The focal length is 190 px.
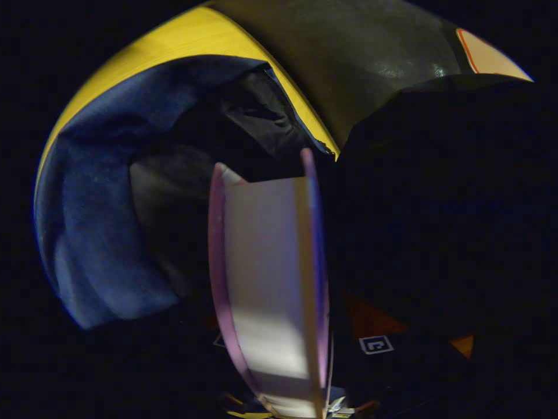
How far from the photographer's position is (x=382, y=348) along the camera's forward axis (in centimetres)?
4.6

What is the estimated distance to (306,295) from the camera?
0.052 meters

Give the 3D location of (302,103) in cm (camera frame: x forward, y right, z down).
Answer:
(32.5, 3.8, -24.7)

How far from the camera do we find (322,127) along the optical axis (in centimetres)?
38.9

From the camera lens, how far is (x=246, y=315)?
0.184ft

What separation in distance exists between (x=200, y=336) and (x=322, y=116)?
45.0 cm

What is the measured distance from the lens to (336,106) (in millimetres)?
318

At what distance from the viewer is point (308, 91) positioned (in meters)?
0.305

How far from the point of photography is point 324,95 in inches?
11.86

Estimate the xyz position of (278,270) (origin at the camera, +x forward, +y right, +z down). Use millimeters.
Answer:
(55, -1, 21)

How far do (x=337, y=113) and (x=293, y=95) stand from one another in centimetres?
10.5

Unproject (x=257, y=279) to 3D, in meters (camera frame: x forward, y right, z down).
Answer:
(0.057, -0.008, 0.026)

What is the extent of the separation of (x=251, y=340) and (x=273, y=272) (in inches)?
1.40

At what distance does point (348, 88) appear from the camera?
261mm

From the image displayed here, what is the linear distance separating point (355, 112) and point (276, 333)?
0.412 m

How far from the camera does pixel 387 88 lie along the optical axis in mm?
220

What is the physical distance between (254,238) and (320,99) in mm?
381

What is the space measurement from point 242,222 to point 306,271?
2.8 centimetres
